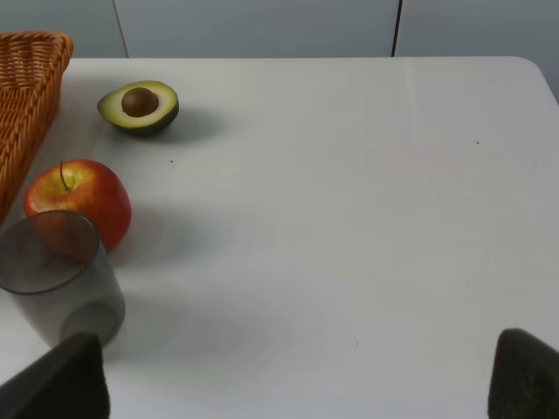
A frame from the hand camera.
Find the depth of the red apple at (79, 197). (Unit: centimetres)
41.4
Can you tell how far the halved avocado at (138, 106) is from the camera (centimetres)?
54.1
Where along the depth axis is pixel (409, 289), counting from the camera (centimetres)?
43.3
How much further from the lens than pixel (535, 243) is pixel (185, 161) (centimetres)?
7.7
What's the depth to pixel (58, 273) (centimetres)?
40.7
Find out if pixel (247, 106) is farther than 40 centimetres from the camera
yes
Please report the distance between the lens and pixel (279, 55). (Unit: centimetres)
85.7
